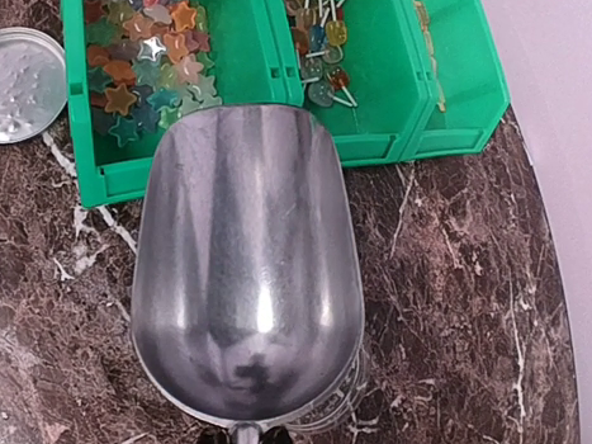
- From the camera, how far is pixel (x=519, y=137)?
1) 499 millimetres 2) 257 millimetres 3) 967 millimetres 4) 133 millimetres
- 1
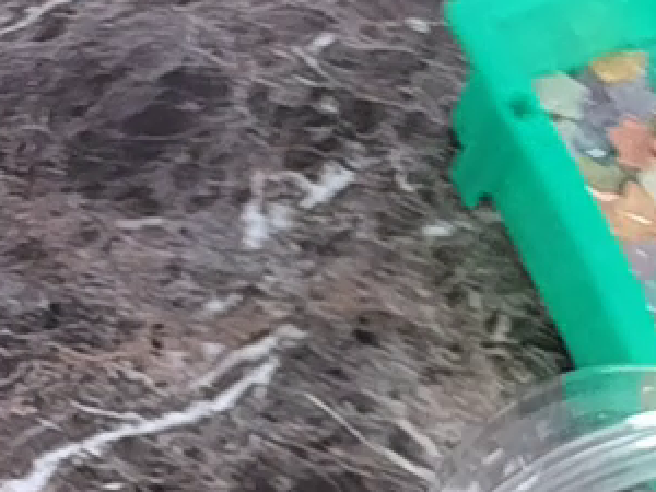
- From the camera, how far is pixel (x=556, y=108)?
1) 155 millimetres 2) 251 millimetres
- 2
